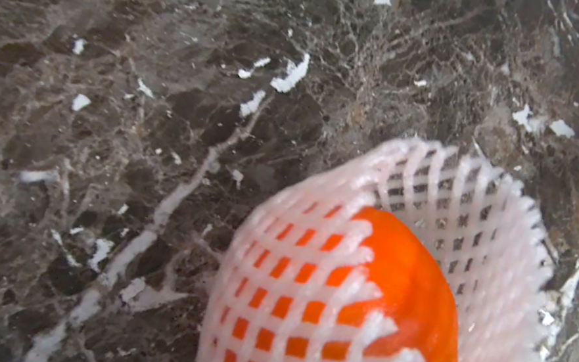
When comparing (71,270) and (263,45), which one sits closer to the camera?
(71,270)

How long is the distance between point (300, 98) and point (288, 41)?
0.079 feet

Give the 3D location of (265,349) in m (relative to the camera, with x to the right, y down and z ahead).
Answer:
(-0.005, 0.039, 0.110)

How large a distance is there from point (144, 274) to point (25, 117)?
6.5cm

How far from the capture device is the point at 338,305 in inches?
4.10

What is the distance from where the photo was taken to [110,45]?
0.19 m

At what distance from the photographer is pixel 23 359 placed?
16.3 cm

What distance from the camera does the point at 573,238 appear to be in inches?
7.98

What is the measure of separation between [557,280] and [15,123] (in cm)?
23.5

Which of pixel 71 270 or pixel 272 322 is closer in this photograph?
pixel 272 322

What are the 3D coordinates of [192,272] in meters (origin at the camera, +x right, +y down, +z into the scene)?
(-0.035, 0.033, 0.176)

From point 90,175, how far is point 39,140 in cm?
1.9

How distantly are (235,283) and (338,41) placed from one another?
0.401 ft

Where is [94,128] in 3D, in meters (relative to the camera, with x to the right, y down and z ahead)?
(-0.068, -0.017, 0.182)

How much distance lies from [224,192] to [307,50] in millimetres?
68

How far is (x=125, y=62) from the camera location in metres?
0.19

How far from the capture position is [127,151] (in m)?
0.18

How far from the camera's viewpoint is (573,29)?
227mm

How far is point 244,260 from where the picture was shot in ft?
0.41

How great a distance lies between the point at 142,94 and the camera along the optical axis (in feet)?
0.61

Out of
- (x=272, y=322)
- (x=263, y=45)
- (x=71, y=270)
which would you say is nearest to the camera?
(x=272, y=322)

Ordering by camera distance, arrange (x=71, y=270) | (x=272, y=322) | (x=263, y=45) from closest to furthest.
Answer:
(x=272, y=322)
(x=71, y=270)
(x=263, y=45)
